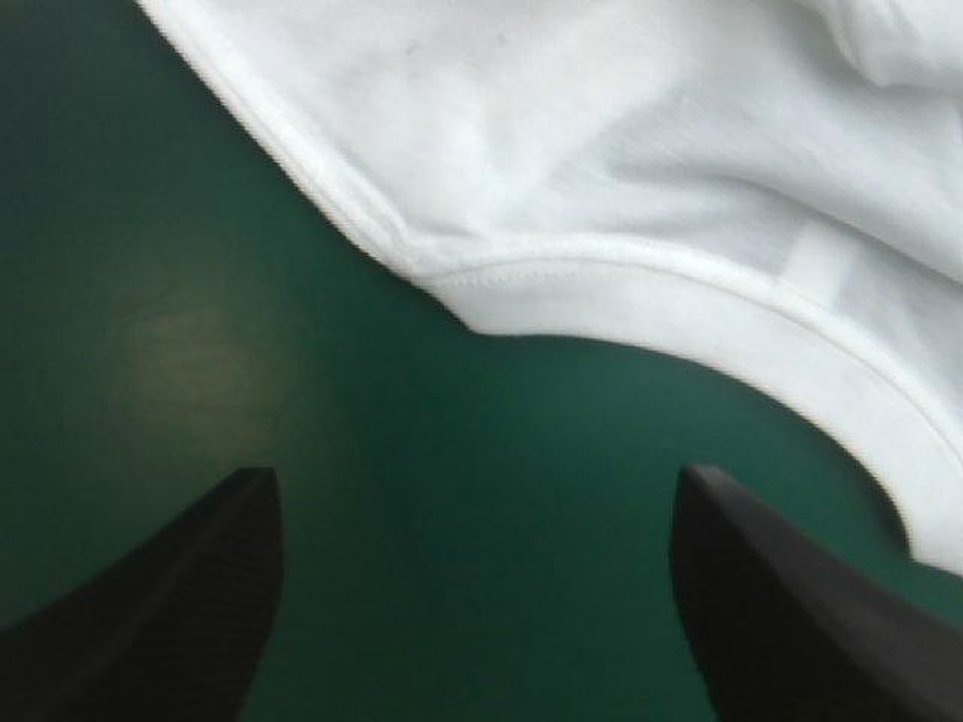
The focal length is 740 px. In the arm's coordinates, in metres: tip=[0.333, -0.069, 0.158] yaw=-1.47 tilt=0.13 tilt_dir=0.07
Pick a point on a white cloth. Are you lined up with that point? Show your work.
White cloth: at (716, 184)
Where the gripper would land: (479, 386)
Offset right in the picture: about 0.056 m
Offset up in the picture: about 0.049 m
Picture right, in the arm's axes = (cos(yaw), sin(yaw)) = (cos(-1.47), sin(-1.47)) = (0.101, -0.995)
Picture up, in the arm's axes = (-sin(yaw), cos(yaw)) = (0.995, 0.101)
Move = offset right * picture right + offset up * picture up = 0.056 * (0.101, -0.995) + 0.049 * (0.995, 0.101) = (0.054, -0.051) m
Target = tip + move = (0.333, -0.069) + (0.054, -0.051) = (0.387, -0.120) m
Distance to move = sqrt(0.054^2 + (-0.051)^2) = 0.074 m
Lined up (within 0.02 m)? 0.074 >= 0.02, so no
